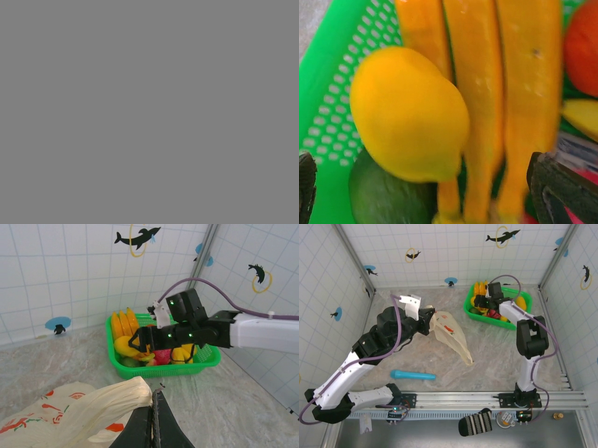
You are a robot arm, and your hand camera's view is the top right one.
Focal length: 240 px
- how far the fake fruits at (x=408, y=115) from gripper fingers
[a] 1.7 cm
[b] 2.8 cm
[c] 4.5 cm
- b
